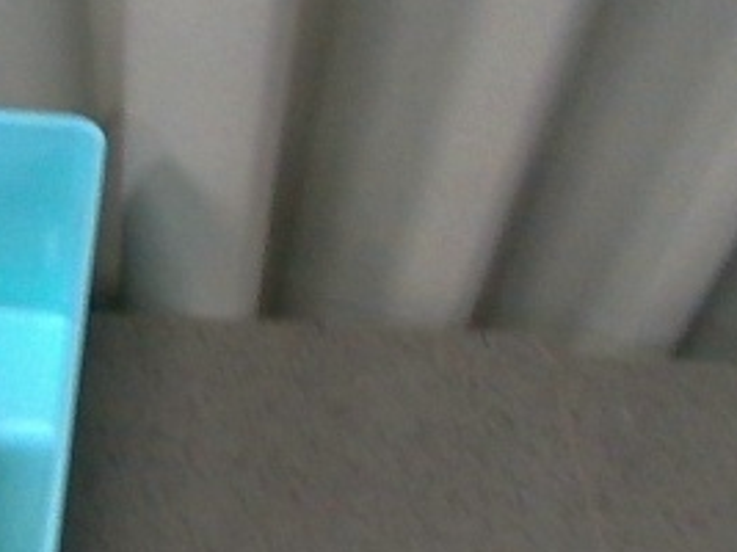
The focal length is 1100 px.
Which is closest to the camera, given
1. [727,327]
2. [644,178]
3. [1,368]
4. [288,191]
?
[1,368]

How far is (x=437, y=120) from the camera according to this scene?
1.526 ft

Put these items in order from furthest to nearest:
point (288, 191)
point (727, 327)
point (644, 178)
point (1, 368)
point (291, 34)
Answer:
point (727, 327)
point (644, 178)
point (288, 191)
point (1, 368)
point (291, 34)

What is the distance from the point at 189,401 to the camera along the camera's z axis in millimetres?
458

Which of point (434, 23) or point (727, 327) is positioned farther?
point (727, 327)

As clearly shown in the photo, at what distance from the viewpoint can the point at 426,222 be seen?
19.57 inches

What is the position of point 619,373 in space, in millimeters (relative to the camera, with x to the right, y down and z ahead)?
(112, 46, 525)

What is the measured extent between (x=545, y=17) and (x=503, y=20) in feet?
0.049

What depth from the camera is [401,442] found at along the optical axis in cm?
46.5

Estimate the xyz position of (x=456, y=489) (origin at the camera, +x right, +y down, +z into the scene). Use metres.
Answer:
(0.035, 0.087, 0.452)

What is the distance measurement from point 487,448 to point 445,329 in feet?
0.236

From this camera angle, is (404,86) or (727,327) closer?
(404,86)

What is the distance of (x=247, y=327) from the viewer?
49.9 centimetres

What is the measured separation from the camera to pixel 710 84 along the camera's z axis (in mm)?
487

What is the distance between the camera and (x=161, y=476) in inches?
16.77

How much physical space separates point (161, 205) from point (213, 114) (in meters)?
0.056

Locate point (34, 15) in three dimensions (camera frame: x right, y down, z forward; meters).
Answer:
(-0.130, -0.102, 0.421)

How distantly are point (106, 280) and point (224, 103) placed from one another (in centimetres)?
11.9

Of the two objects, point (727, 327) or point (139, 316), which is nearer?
point (139, 316)

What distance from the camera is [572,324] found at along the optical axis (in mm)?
577

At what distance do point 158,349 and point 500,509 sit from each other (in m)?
0.160

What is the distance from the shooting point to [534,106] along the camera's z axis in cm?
45.1

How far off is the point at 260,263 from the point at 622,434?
0.174 m
